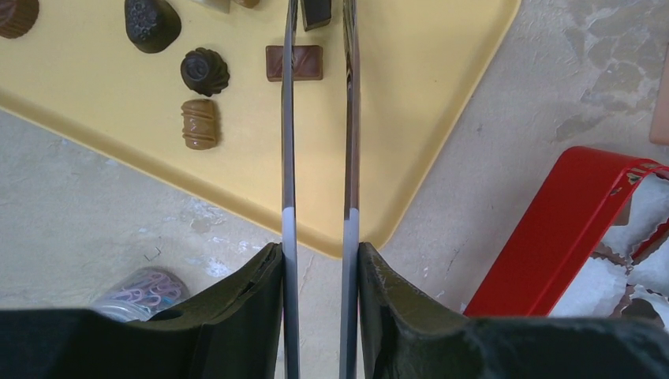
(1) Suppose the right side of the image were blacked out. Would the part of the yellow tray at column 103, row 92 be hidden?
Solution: No
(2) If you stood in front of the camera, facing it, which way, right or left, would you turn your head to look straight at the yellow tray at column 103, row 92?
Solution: Right
